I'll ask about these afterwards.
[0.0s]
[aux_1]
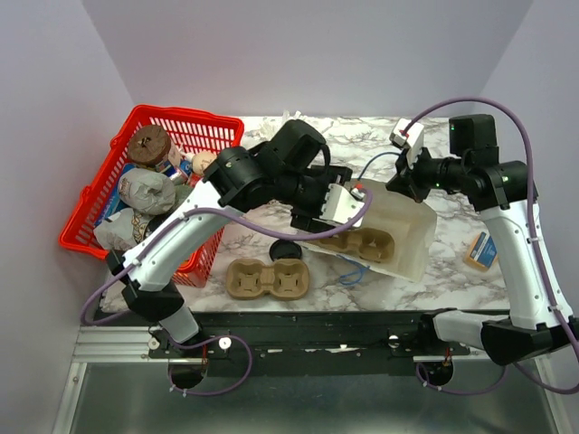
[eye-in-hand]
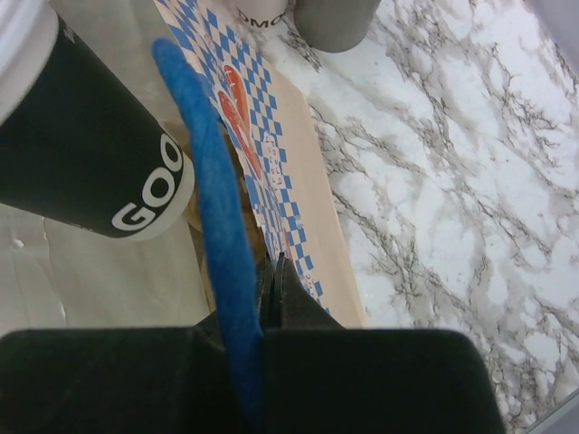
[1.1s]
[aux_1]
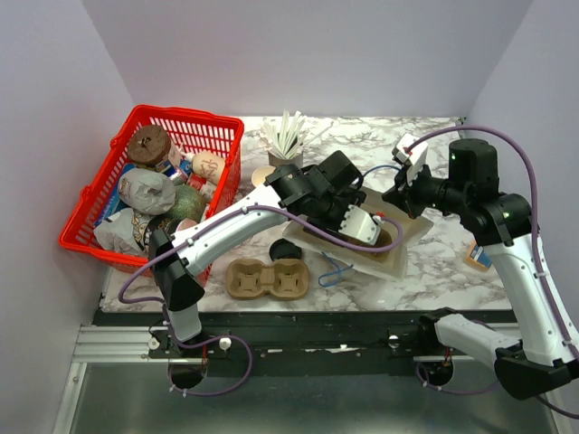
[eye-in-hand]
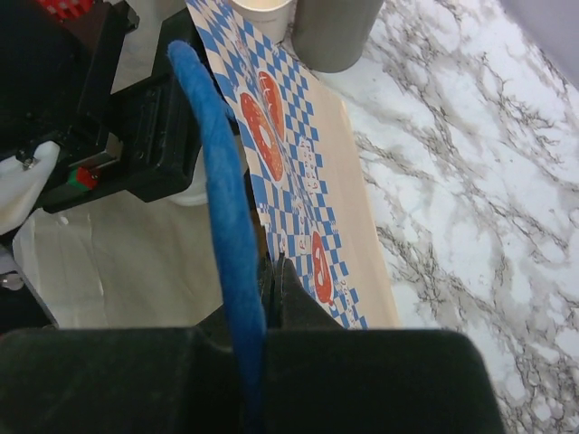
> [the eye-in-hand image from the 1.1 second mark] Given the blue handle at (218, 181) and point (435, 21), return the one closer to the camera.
the blue handle at (218, 181)
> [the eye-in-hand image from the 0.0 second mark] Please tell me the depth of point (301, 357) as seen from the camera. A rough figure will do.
3 centimeters
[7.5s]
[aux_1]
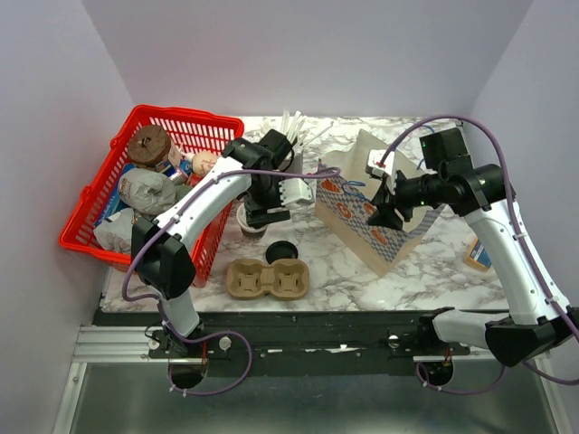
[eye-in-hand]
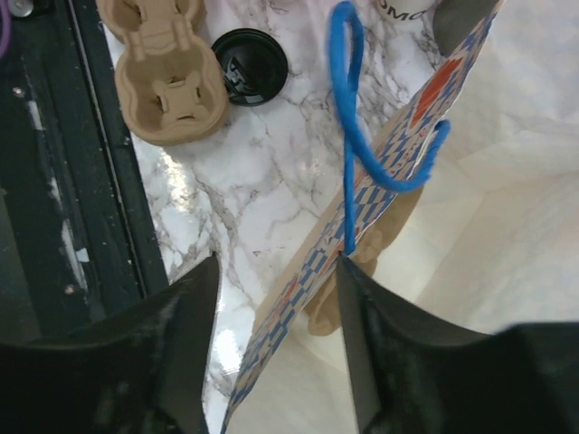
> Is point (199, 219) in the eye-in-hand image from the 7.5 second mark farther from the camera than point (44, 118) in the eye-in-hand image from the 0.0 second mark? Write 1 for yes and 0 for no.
1
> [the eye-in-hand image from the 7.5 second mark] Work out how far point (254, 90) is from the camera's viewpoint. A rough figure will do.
41 centimeters
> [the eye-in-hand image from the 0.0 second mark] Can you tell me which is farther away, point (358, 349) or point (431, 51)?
point (431, 51)
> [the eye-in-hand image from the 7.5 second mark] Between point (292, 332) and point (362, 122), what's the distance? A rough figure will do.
27 centimeters
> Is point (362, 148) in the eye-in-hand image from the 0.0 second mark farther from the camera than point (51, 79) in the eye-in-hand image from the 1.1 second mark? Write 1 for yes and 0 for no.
1
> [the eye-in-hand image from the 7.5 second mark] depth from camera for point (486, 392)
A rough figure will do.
4 centimeters
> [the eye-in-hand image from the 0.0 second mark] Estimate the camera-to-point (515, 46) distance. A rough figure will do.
51 centimeters
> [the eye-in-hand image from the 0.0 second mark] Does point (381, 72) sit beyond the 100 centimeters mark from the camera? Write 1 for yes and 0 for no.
0
